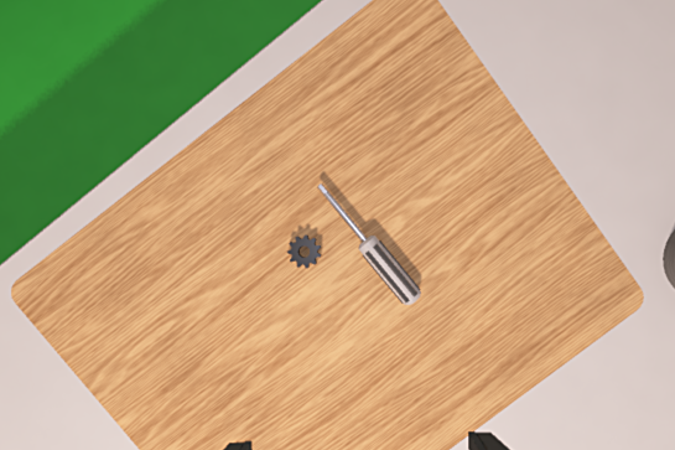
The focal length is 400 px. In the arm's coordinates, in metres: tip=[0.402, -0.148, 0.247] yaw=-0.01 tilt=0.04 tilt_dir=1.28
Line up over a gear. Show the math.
Gear: at (299, 257)
Spot straight below the gripper: (352, 309)
Error right in the picture ≈ -0.052 m
Error up in the picture ≈ 0.057 m
Picture right, in the arm's axes = (cos(yaw), sin(yaw)) = (cos(-0.01), sin(-0.01)) = (1.000, -0.010)
Picture up, in the arm's axes = (-sin(yaw), cos(yaw)) = (0.010, 1.000)
Move = error right · picture right + error up · picture up = -0.052 · (1.000, -0.010) + 0.057 · (0.010, 1.000) = (-0.051, 0.058) m
New position = tip + move = (0.402, -0.148) + (-0.051, 0.058) = (0.351, -0.090) m
Distance to move = √((-0.051)² + 0.058²) = 0.077 m
Lined up to begin with (within 0.02 m)? 0.077 ≥ 0.02, so no
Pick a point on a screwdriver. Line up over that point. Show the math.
Screwdriver: at (379, 258)
Spot straight below the gripper: (352, 309)
Error right in the picture ≈ 0.028 m
Error up in the picture ≈ 0.053 m
Picture right, in the arm's axes = (cos(yaw), sin(yaw)) = (cos(-0.01), sin(-0.01)) = (1.000, -0.010)
Picture up, in the arm's axes = (-sin(yaw), cos(yaw)) = (0.010, 1.000)
Move = error right · picture right + error up · picture up = 0.028 · (1.000, -0.010) + 0.053 · (0.010, 1.000) = (0.029, 0.053) m
New position = tip + move = (0.402, -0.148) + (0.029, 0.053) = (0.431, -0.095) m
Distance to move = √(0.029² + 0.053²) = 0.060 m
Lined up to begin with (within 0.02 m)? 0.060 ≥ 0.02, so no
